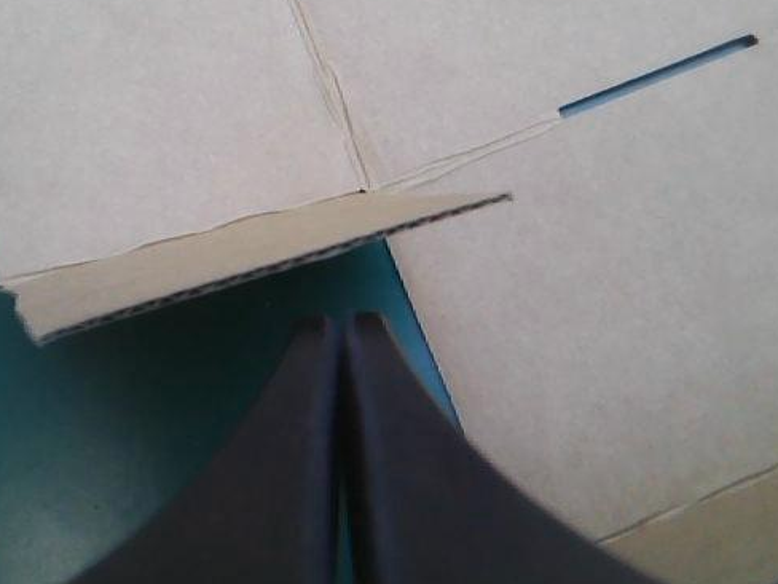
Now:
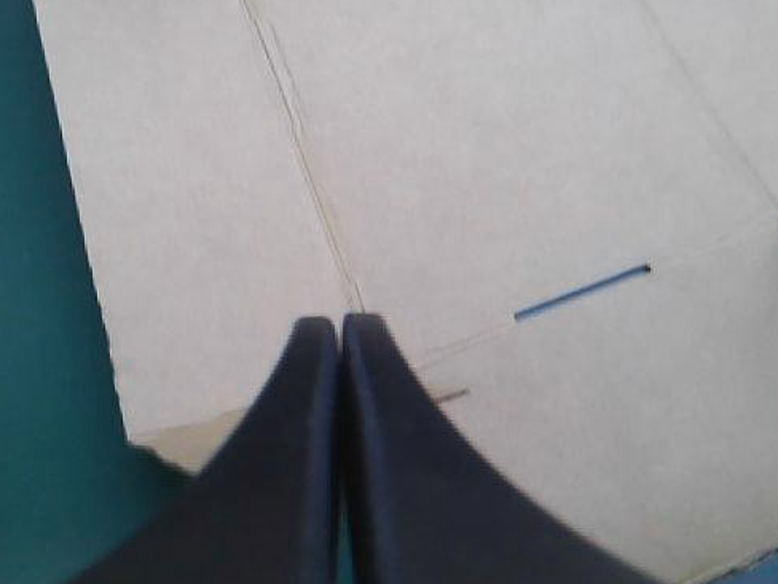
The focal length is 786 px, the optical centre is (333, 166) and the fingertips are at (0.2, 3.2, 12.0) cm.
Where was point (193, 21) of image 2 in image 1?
out of view
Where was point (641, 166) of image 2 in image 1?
out of view
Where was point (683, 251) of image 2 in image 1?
out of view
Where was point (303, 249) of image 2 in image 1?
[259, 31]
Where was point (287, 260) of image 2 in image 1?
[238, 43]
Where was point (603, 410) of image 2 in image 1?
[687, 232]
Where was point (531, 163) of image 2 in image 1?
out of view
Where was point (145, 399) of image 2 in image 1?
[23, 227]
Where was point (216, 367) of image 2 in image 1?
[130, 184]
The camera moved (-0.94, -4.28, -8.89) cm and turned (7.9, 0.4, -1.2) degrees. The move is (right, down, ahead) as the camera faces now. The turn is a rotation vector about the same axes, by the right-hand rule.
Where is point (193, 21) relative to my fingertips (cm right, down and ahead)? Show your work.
Match in image 1: out of view, so can't triangulate
Depth ≈ 36.2 cm
Right of the camera = (x - centre x) × depth / focal length = (193 - 333) × 36.2 / 786 = -6.4 cm
Down from the camera = (y - centre y) × depth / focal length = (21 - 166) × 36.2 / 786 = -6.7 cm
Offset = (right, down, depth) - fingertips = (-6.4, -6.7, 36.2) - (0.2, 3.2, 12.0) = (-6.6, -9.9, 24.2) cm
If I closed now, would that point be between the fingertips? no
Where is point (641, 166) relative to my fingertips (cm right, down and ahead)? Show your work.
Match in image 1: out of view, so can't triangulate
Depth ≈ 33.2 cm
Right of the camera = (x - centre x) × depth / focal length = (641 - 333) × 33.2 / 786 = 13.0 cm
Down from the camera = (y - centre y) × depth / focal length = (166 - 166) × 33.2 / 786 = 0.0 cm
Offset = (right, down, depth) - fingertips = (13.0, 0.0, 33.2) - (0.2, 3.2, 12.0) = (12.8, -3.2, 21.2) cm
If I closed now, would that point be between the fingertips? no
